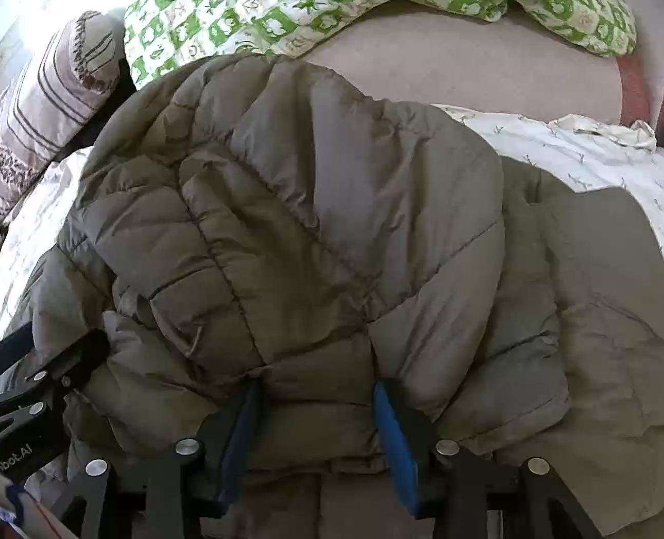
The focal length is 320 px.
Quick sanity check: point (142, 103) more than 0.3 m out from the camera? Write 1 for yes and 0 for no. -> 0
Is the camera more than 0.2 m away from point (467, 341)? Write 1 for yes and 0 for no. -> 0
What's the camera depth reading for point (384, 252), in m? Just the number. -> 0.116
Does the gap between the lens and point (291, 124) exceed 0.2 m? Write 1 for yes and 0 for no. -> 0
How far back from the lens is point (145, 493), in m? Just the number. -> 0.052
